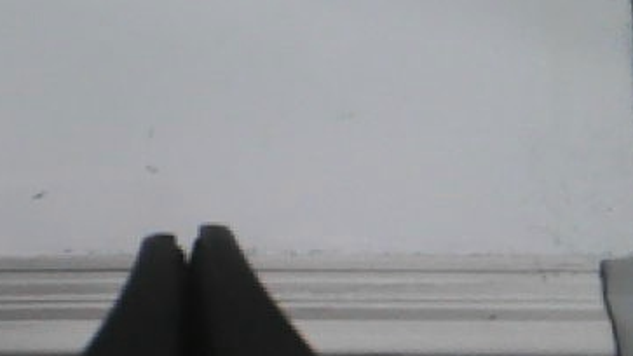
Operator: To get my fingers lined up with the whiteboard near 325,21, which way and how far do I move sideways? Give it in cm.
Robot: 3.3 cm to the right.
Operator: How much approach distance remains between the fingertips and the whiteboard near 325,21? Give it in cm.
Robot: About 9.5 cm.
